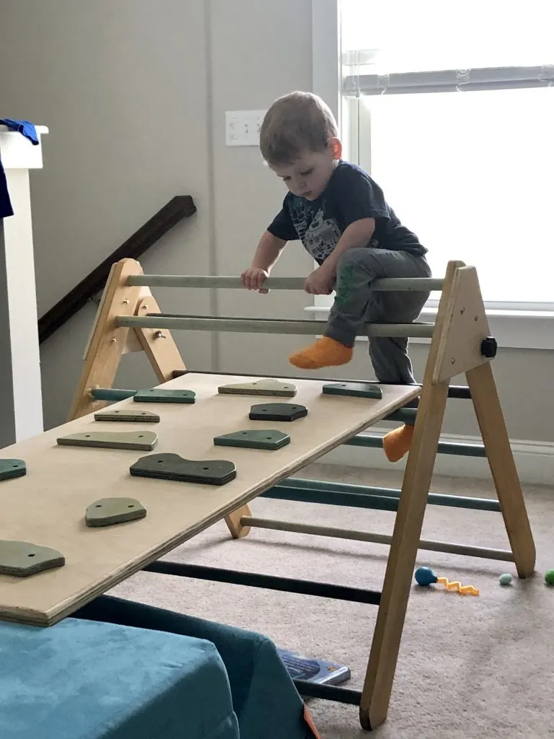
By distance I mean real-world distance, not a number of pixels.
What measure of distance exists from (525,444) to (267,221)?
997 millimetres

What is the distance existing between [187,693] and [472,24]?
2.21 metres

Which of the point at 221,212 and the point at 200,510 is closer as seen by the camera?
the point at 200,510

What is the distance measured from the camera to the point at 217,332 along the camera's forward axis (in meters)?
2.91

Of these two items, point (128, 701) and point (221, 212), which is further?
point (221, 212)

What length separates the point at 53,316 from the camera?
305 cm

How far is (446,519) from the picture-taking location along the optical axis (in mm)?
2379

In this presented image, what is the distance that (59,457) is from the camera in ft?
4.28

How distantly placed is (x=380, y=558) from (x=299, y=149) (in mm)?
956

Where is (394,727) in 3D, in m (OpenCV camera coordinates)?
(0.18, 0.55, 1.44)

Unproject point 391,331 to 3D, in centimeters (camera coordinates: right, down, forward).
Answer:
(20, -7, 166)

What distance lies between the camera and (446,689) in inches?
61.0

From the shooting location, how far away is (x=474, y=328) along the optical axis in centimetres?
158

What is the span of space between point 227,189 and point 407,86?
2.00 ft

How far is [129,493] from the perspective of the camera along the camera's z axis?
1123 millimetres

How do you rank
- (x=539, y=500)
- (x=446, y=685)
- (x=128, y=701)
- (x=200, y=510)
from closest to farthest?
(x=128, y=701) → (x=200, y=510) → (x=446, y=685) → (x=539, y=500)

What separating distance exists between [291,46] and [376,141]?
0.37 meters

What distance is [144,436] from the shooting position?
4.49 feet

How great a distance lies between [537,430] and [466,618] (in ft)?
3.24

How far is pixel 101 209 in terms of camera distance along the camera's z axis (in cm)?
299

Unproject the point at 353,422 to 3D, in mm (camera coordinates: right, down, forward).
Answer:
(116, 81, 1432)

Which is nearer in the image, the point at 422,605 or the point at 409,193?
the point at 422,605

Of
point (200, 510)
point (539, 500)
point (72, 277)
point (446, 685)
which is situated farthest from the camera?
point (72, 277)
